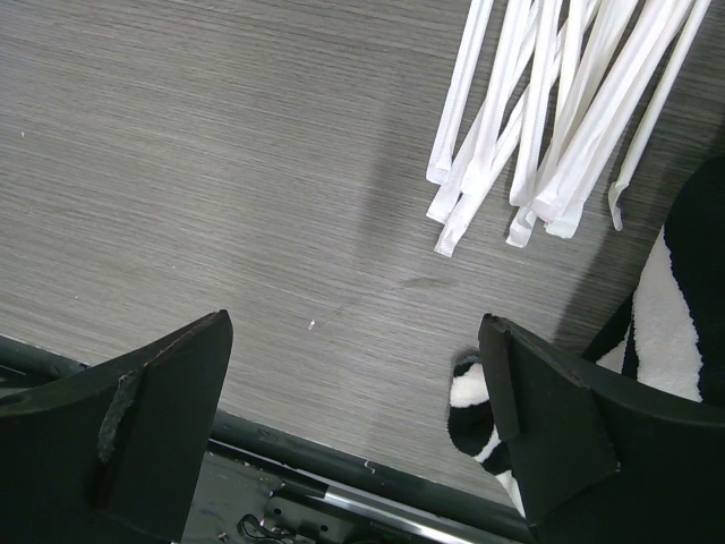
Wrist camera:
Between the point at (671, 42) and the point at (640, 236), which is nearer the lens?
It's the point at (671, 42).

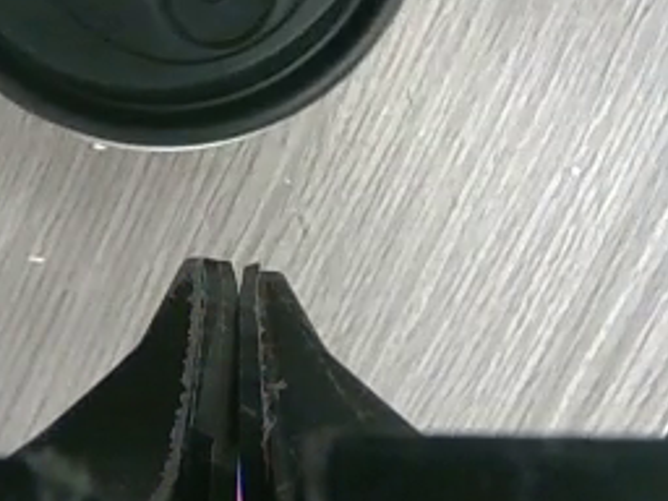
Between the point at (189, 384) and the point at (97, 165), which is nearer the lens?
It's the point at (189, 384).

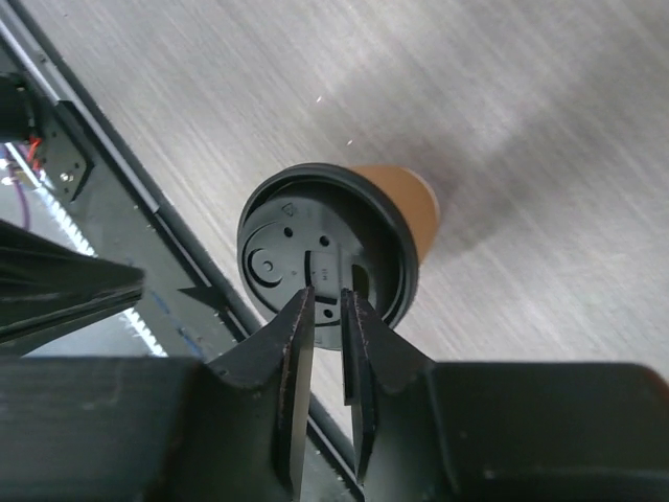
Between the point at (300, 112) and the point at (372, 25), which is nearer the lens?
It's the point at (372, 25).

